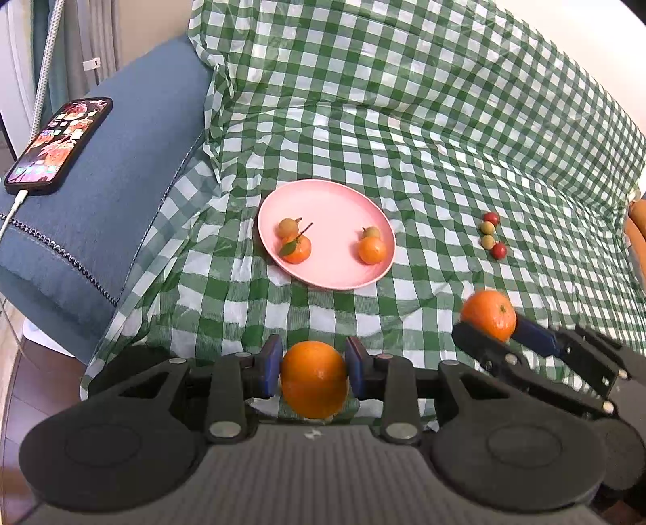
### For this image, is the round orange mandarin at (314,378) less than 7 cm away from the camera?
No.

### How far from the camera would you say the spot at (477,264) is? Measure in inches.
The camera is 18.5 in from the spot at (477,264).

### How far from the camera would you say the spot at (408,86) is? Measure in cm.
58.5 cm, roughly.

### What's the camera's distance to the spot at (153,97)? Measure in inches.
It's about 12.7 in away.

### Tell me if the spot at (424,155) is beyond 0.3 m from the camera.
Yes.

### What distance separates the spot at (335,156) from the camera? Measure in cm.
The depth is 55.6 cm.

